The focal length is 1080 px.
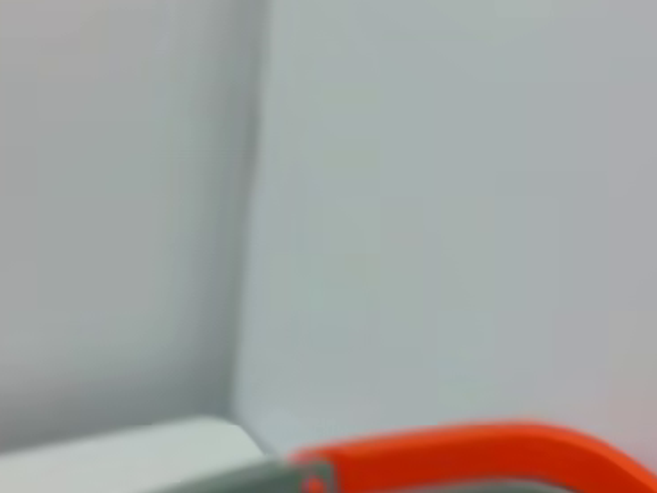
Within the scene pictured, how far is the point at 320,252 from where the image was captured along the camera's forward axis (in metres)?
0.66

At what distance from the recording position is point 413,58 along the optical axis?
557 mm

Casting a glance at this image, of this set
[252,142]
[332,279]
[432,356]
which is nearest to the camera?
[432,356]

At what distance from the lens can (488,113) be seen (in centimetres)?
51.2

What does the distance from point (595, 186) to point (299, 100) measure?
243 millimetres

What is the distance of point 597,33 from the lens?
452 millimetres

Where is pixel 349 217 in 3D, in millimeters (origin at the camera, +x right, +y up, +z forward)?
(12, 17, 624)

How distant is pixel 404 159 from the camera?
0.57m

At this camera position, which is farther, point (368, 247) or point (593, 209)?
point (368, 247)

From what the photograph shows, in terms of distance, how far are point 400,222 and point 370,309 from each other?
0.06 metres

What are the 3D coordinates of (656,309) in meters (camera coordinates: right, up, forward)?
(0.131, -0.026, 0.443)

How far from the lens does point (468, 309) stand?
0.54m

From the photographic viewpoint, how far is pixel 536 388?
508mm

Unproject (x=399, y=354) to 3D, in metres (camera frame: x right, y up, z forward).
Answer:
(0.039, -0.060, 0.598)

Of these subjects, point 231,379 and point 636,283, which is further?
point 231,379

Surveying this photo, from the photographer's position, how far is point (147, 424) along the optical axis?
0.80 meters

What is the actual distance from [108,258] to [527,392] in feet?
1.08

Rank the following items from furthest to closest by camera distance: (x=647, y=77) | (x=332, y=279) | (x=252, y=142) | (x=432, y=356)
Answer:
1. (x=252, y=142)
2. (x=332, y=279)
3. (x=432, y=356)
4. (x=647, y=77)

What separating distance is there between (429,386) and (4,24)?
32.0cm

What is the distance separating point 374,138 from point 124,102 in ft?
0.60

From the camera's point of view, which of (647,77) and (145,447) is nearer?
(647,77)

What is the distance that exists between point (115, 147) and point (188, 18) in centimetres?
9.4

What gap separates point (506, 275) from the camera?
1.689 ft
